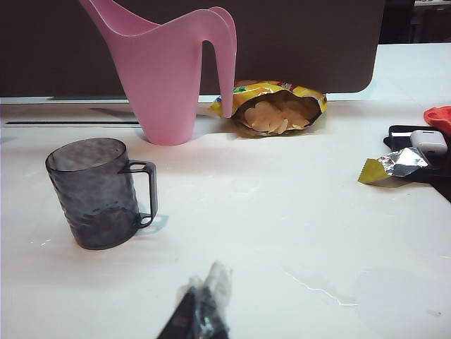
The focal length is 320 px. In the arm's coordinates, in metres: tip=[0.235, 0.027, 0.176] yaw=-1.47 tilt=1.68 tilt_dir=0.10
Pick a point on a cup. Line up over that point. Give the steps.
Cup: at (89, 171)
Spot straight below the gripper: below the picture
Offset right in the picture ≈ -0.127 m
Offset up in the picture ≈ 0.194 m
Picture right, in the arm's axes = (cos(yaw), sin(yaw)) = (cos(-1.47), sin(-1.47)) = (0.101, -0.995)
Picture up, in the arm's axes = (-sin(yaw), cos(yaw)) = (0.995, 0.101)
Move = offset right × picture right + offset up × picture up = -0.127 × (0.101, -0.995) + 0.194 × (0.995, 0.101) = (0.180, 0.146) m
New position = tip + move = (0.235, 0.027) + (0.180, 0.146) = (0.415, 0.173) m
Distance to move = √(0.180² + 0.146²) = 0.232 m
Lined up to begin with (within 0.02 m)? 0.232 ≥ 0.02, so no
